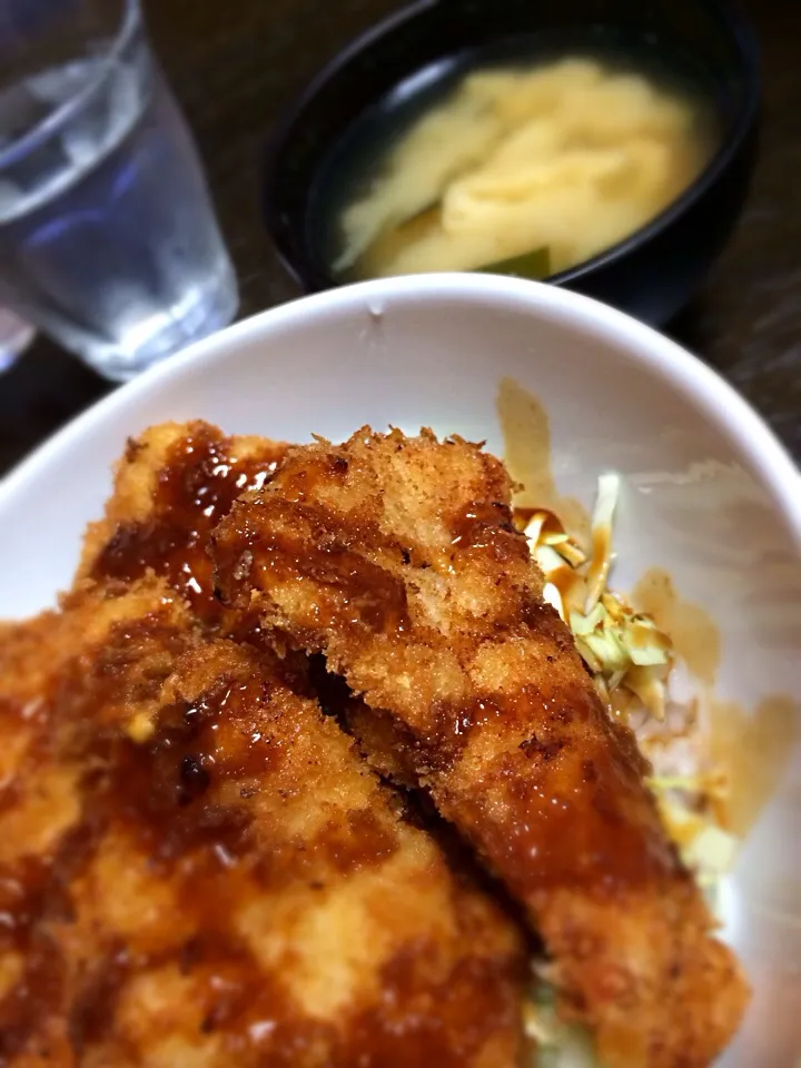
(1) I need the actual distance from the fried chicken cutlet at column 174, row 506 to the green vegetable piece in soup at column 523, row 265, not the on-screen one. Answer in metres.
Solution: about 0.099 m
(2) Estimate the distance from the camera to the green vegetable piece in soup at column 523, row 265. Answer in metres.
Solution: about 0.334 m
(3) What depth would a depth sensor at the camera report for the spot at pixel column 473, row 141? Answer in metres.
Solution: about 0.369 m
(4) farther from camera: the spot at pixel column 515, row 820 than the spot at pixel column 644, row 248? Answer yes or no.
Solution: no
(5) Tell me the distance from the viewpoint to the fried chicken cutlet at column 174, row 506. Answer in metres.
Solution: about 0.298 m
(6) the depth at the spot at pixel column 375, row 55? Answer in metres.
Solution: about 0.364 m
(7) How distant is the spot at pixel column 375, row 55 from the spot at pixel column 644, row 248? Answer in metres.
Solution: about 0.103 m
